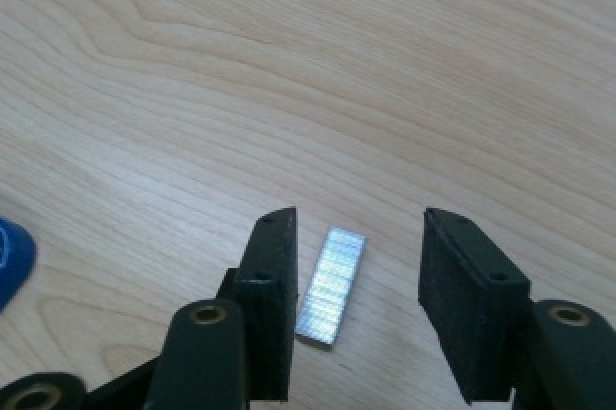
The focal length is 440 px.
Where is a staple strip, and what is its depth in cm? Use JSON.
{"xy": [331, 285], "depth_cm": 13.2}
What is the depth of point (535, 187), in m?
0.152
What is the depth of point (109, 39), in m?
0.186
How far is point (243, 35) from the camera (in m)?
0.186
